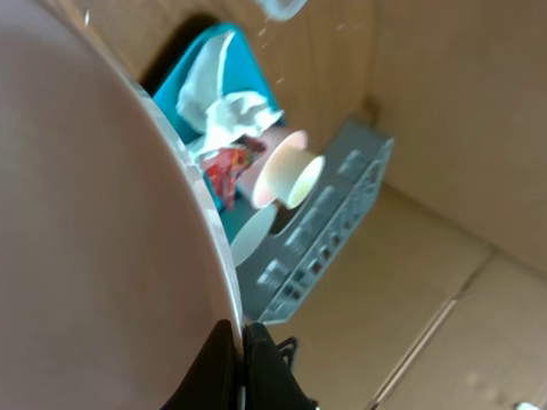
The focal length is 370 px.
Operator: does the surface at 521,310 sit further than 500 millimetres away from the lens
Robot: Yes
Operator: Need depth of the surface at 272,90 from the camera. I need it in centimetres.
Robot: It's 46 centimetres away.
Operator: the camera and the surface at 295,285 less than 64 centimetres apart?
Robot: No
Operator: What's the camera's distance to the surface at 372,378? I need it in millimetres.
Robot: The surface at 372,378 sits about 1116 millimetres away.
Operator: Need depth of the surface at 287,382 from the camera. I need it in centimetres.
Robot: Around 6 centimetres.
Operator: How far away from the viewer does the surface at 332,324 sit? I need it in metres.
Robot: It's roughly 1.17 metres from the lens.
